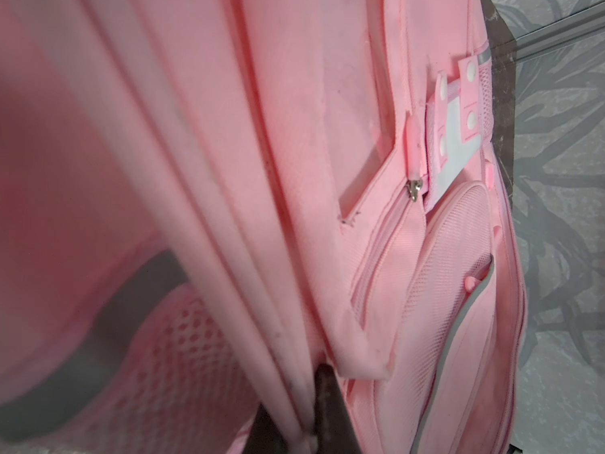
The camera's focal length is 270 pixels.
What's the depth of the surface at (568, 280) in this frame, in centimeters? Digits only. 47.7
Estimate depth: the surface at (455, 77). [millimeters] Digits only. 167
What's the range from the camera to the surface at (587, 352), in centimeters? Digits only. 45.7
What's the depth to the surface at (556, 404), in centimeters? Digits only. 48.5
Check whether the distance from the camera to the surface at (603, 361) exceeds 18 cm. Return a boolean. true
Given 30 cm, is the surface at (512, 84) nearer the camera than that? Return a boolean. false
